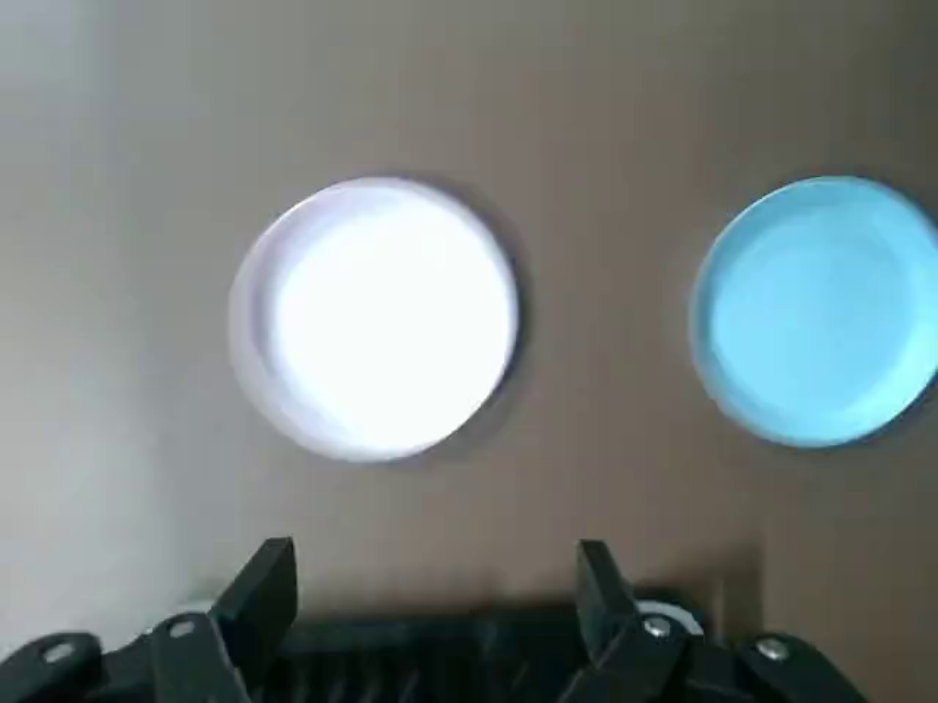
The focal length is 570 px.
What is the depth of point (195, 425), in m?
0.41
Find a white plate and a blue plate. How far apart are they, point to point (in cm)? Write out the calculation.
White plate: at (378, 314), depth ~ 40.3 cm
Blue plate: at (820, 330), depth ~ 41.3 cm
Offset in the image plane ~ 32.1 cm
Depth offset = 41.3 - 40.3 = 1.0 cm
Straight-line distance = sqrt(offset in the image plane**2 + depth offset**2) = sqrt(32.1**2 + 1.0**2) = 32.1 cm
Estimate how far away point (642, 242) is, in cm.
40.5
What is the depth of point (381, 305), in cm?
40.2
